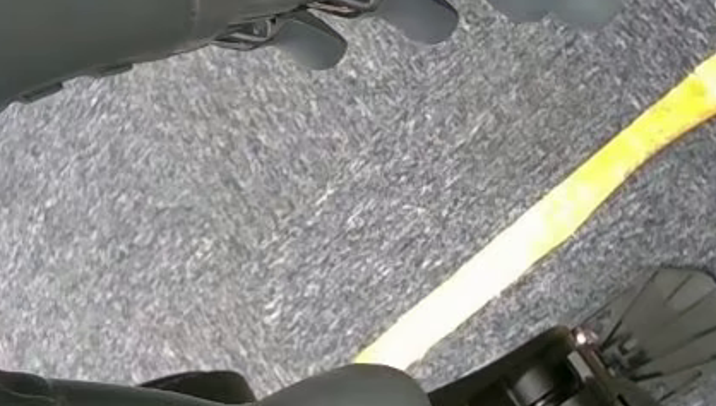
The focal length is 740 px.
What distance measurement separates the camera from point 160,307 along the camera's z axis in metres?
1.004

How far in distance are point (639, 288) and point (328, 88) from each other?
0.400 m

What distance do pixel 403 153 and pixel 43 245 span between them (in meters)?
0.666

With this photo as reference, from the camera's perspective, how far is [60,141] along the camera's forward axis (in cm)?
112.5

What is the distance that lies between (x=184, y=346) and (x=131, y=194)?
0.223 m

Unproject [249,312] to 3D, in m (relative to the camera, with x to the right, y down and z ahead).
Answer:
(-0.128, 0.131, 0.903)

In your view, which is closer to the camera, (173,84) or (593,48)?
(593,48)

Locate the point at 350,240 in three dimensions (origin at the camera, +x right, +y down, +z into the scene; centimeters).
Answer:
(-0.6, 4.0, 80.6)

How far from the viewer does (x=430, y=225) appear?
744 mm

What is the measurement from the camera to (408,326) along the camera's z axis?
0.763 metres

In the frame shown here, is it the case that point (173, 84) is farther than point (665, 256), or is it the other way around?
point (173, 84)

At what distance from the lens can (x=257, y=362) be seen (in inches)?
35.48

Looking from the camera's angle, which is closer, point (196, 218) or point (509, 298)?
point (509, 298)

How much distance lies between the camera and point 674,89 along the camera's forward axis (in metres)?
0.597

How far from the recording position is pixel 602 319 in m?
0.625

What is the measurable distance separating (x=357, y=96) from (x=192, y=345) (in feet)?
1.315

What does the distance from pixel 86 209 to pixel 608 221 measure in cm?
76.5

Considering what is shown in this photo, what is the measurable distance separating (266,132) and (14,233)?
1.814 feet

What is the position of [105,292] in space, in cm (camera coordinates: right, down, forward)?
(-35.2, 12.4, 107.4)

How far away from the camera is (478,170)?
70.9 centimetres

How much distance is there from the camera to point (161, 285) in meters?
1.001
